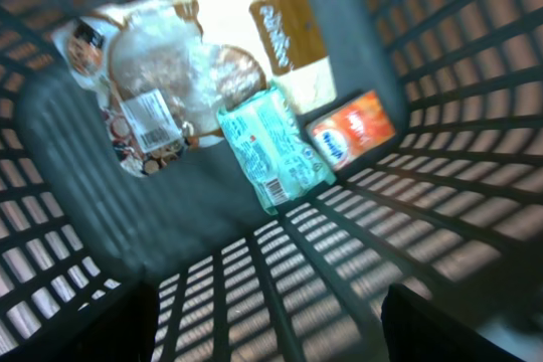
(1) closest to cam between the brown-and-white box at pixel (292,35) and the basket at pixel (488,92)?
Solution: basket
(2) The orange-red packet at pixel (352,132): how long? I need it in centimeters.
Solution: 7.9
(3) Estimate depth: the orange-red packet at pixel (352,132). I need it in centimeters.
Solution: 32.9
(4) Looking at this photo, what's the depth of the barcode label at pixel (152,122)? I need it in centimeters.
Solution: 30.0
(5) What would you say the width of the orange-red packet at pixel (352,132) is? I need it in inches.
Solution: 2.1
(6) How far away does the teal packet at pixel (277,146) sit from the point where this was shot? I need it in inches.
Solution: 12.8
